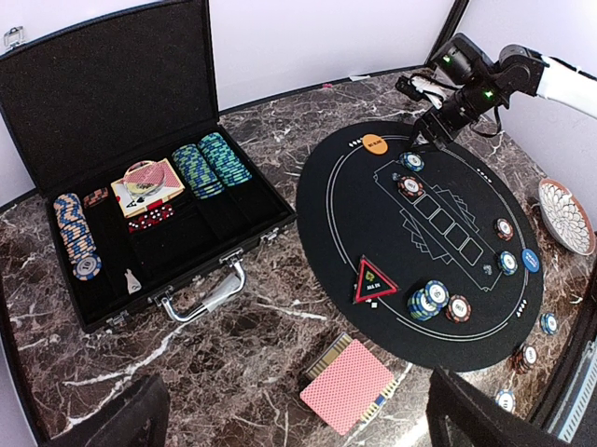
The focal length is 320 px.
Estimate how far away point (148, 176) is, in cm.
40.5
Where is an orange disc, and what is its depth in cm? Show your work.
Pixel: (374, 143)
Edge pixels: (363, 138), (386, 150)
Apparent size = √((386 − 363)² + (150 − 138)²) = 26 px
Physical size ≈ 4.8 cm
Distance from the camera = focal length × physical size / apparent size = 320 × 4.8 / 26 = 59.1 cm
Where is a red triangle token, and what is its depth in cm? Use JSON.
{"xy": [374, 284], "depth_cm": 40.2}
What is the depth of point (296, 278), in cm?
39.6
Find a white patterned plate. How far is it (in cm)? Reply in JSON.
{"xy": [564, 216], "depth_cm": 56.3}
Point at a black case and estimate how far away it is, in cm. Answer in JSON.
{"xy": [104, 95], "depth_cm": 34.2}
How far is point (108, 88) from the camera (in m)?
0.340
